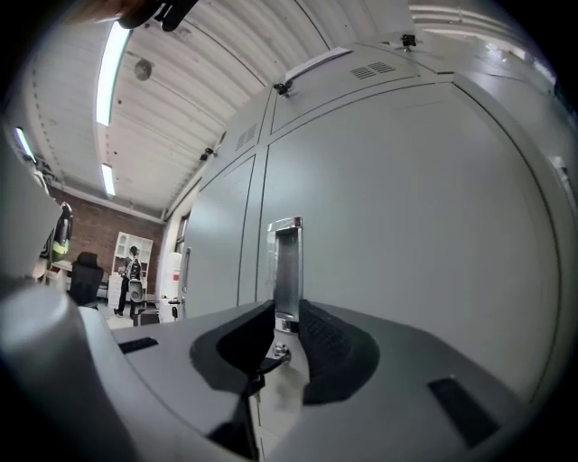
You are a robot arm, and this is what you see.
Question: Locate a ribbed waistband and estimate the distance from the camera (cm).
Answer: No ribbed waistband in view, so I can't say.

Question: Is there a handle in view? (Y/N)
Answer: Y

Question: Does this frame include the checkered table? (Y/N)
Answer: N

